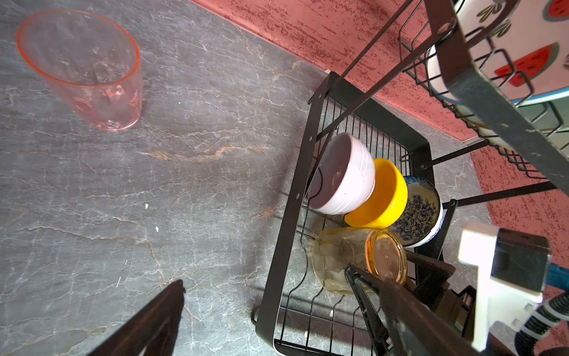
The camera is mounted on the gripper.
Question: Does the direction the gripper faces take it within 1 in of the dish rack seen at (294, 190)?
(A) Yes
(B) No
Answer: (B)

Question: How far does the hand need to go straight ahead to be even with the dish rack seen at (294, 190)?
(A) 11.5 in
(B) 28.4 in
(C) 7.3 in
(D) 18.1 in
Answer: (C)

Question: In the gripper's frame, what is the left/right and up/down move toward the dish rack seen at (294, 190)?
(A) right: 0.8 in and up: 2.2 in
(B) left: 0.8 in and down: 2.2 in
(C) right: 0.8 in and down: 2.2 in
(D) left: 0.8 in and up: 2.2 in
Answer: (C)

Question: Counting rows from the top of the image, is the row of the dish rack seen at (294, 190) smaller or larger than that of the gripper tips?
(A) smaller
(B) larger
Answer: (A)

